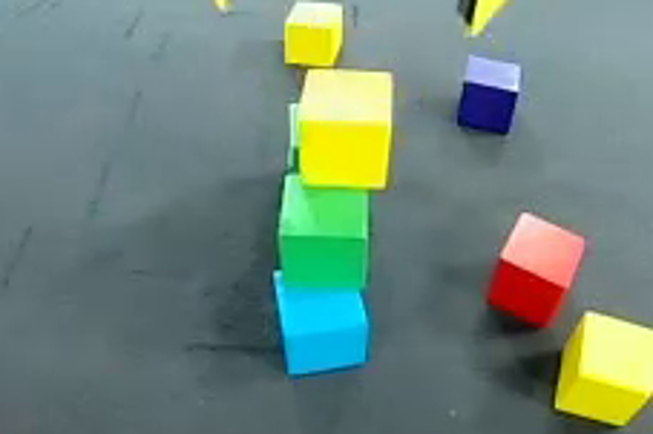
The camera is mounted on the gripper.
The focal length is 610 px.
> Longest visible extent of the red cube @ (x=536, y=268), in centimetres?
4.3
